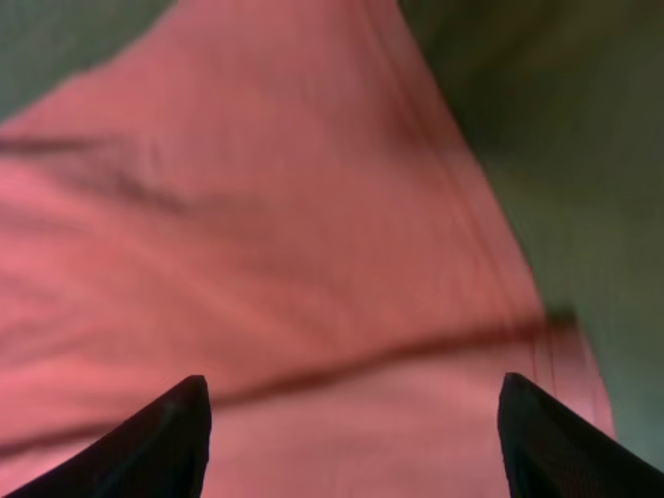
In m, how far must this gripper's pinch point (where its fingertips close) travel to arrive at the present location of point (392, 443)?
0.124

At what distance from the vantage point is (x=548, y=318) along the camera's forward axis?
0.594 feet

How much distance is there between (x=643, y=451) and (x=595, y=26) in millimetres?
170

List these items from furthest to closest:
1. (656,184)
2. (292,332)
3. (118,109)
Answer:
(118,109)
(292,332)
(656,184)

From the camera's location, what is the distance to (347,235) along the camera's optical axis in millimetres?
204

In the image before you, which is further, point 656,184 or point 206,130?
point 206,130

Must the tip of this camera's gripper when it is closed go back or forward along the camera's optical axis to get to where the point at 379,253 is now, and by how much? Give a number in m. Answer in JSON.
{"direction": "forward", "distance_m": 0.105}

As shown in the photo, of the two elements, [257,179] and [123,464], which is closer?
[123,464]

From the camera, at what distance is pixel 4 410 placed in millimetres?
271

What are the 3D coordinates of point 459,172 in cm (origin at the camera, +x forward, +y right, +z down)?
(18.8, 5.4, -3.3)

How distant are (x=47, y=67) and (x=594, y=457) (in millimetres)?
295

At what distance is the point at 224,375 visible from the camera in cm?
22.6

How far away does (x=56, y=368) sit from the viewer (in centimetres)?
25.8

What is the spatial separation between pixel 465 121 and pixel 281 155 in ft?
0.276

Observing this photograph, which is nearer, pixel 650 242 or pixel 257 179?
pixel 650 242

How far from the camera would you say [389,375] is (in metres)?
0.202

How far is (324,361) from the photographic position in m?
0.211

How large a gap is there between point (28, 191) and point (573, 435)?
11.26 inches

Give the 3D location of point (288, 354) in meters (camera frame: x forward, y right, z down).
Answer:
(0.216, -0.020, 0.051)

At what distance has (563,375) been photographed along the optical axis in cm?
18.1

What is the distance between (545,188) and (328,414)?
139mm

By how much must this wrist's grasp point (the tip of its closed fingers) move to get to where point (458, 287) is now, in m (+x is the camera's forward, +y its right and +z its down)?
(0.096, 0.051, -0.018)

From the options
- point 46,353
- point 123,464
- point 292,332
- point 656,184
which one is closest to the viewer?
point 123,464

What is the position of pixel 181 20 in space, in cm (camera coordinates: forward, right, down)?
(22.2, -7.3, -11.2)

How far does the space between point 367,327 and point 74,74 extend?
0.667 feet

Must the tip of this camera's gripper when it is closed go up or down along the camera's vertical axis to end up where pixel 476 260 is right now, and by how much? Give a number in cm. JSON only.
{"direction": "up", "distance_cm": 2.9}

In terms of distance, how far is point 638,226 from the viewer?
16.9cm
